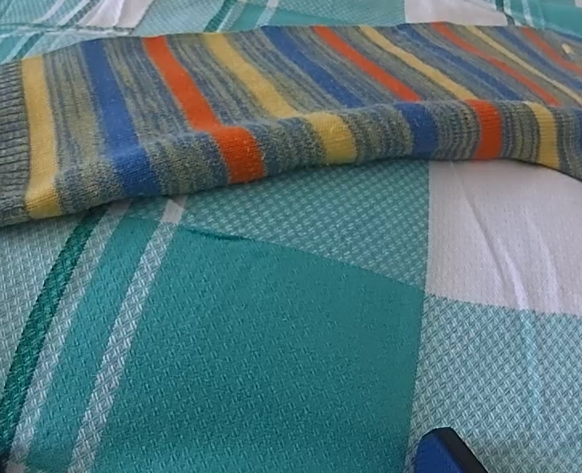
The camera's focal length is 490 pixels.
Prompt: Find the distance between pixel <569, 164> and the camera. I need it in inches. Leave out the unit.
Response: 6.7

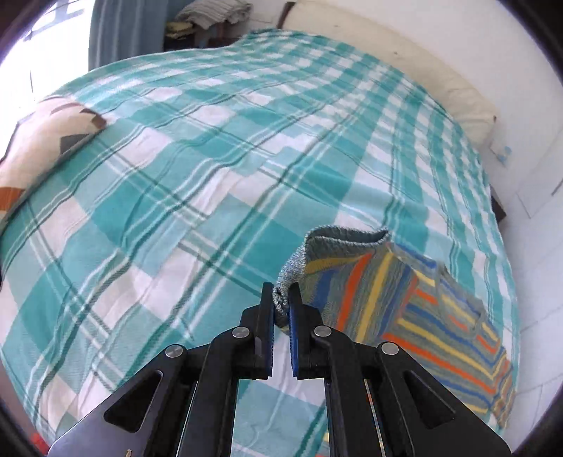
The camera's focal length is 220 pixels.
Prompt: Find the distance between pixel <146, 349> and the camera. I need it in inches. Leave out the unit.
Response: 5.9

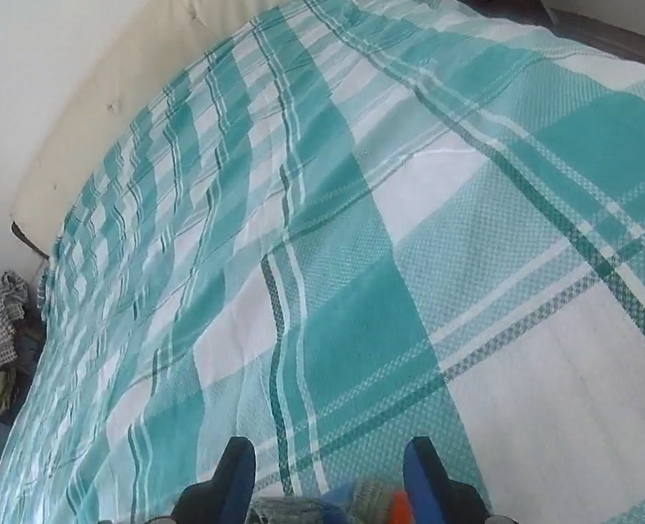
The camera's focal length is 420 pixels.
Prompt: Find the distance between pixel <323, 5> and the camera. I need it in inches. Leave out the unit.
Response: 39.4

